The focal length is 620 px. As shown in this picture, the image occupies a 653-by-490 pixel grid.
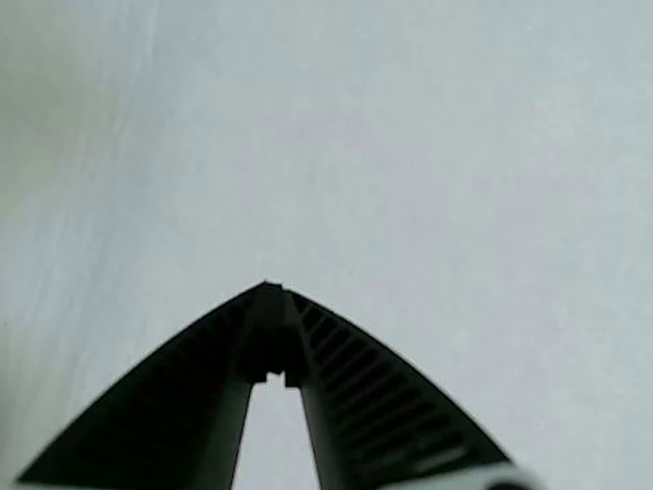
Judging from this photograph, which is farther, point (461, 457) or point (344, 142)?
point (344, 142)

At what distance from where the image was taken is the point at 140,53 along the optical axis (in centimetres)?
22.5

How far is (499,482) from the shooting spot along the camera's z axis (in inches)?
3.11

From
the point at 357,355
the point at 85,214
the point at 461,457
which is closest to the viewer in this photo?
the point at 461,457

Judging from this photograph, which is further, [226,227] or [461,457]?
[226,227]

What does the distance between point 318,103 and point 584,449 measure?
0.549ft

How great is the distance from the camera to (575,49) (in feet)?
0.819

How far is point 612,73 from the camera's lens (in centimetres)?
25.2

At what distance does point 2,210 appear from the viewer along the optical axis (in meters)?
0.215

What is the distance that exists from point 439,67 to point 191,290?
0.421ft

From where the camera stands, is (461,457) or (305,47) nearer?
(461,457)

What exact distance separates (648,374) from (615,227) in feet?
0.194

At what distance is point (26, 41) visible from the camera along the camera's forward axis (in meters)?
0.218

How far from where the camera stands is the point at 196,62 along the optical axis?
228mm

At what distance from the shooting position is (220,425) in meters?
0.096

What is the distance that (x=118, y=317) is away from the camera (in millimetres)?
219

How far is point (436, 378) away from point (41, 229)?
154 millimetres

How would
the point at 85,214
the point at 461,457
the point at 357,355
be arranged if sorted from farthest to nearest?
1. the point at 85,214
2. the point at 357,355
3. the point at 461,457

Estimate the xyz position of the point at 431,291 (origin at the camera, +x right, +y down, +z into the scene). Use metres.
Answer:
(0.040, 0.018, 0.236)

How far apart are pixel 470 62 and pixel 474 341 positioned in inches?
4.32

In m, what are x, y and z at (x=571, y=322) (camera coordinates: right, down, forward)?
(0.095, 0.030, 0.244)

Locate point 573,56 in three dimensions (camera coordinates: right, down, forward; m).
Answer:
(0.100, -0.077, 0.249)

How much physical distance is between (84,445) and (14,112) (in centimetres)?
16.9
